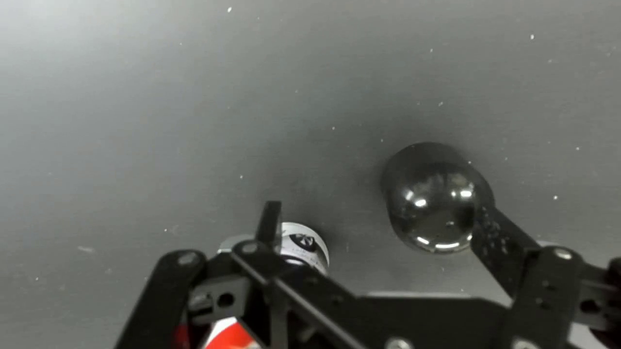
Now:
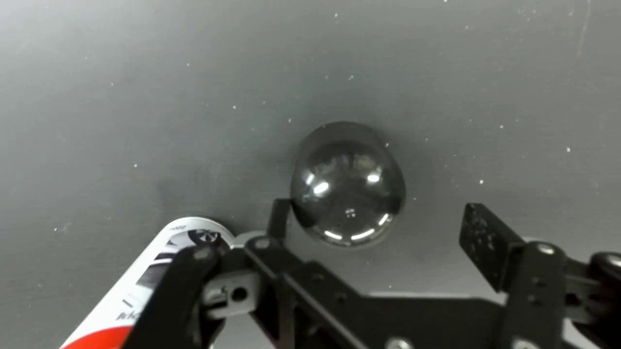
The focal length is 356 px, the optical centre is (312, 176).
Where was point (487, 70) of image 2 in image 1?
[568, 97]
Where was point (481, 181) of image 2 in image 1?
[555, 197]
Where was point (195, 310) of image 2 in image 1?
on the gripper
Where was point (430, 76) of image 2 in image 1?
[513, 102]
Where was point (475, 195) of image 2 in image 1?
[548, 209]
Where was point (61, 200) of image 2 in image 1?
[175, 206]
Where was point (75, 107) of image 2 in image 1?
[196, 127]
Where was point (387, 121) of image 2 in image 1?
[470, 141]
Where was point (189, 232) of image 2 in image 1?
[290, 236]
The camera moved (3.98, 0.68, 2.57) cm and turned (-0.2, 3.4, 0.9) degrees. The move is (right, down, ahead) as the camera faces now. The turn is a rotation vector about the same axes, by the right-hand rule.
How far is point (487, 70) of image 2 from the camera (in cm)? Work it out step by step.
In image 1: (568, 97)
Lens distortion: small
Without the rotation = (568, 97) rotated by (0.2, -3.4, -0.9) degrees = (536, 95)
Shift in x = 536 - 487 = 49 px
Pixels from centre = 536 - 312 = 224 px
Depth = (focal length × move right - pixels from centre × move ahead) / shift = (356 × 3.98 - 224 × 2.57) / 49 = (1416.88 - 575.68) / 49 = 841.2 / 49 = 17.2 cm
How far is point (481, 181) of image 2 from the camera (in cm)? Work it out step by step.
In image 1: (555, 197)
Lens distortion: small
Without the rotation = (555, 197) rotated by (0.2, -3.4, -0.9) degrees = (525, 191)
Shift in x = 525 - 481 = 44 px
Pixels from centre = 525 - 312 = 213 px
Depth = (focal length × move right - pixels from centre × move ahead) / shift = (356 × 3.98 - 213 × 2.57) / 44 = (1416.88 - 547.41) / 44 = 869.47 / 44 = 19.8 cm
